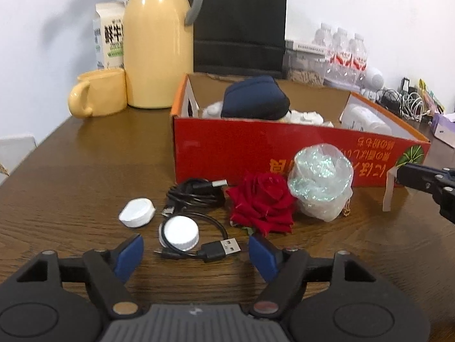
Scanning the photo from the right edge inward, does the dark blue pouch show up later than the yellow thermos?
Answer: no
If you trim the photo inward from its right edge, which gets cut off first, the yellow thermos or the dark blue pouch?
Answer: the dark blue pouch
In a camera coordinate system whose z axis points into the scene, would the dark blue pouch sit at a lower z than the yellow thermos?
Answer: yes
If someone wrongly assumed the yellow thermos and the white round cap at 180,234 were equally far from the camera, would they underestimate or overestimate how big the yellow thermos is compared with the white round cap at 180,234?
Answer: underestimate
